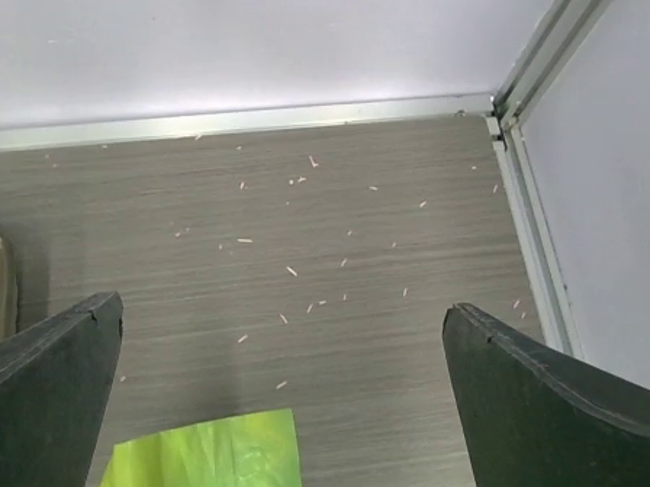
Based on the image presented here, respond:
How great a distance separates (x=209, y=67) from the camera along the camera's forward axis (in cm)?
53.0

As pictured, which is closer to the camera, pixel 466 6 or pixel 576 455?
pixel 576 455

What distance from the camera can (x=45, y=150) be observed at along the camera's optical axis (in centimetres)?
54.5

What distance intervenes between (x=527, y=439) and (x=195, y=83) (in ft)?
1.681

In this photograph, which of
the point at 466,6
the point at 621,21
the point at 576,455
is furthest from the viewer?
the point at 466,6

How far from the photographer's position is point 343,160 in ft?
1.857

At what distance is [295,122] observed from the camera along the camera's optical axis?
1.904ft

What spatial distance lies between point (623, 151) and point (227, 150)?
34.8cm

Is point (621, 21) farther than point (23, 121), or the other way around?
point (23, 121)

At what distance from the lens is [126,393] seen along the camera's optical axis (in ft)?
1.537

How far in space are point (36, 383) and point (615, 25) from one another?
49.6 cm

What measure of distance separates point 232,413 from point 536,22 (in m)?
0.445

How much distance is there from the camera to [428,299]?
0.521 m

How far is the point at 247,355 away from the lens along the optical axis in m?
0.488

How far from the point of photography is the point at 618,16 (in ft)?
1.491

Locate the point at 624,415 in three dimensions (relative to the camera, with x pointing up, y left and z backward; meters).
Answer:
(-0.023, -0.040, -0.078)

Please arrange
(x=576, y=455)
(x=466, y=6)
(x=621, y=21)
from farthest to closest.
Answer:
(x=466, y=6)
(x=621, y=21)
(x=576, y=455)

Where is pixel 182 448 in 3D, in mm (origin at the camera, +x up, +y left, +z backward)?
(-106, 74, -288)

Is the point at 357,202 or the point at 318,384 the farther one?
the point at 357,202

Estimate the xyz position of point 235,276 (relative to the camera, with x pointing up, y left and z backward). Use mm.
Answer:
(-30, 82, -513)

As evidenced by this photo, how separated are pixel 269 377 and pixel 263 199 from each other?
0.168m

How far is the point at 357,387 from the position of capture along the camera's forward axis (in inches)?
19.17

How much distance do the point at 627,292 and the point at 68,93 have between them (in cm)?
53.1
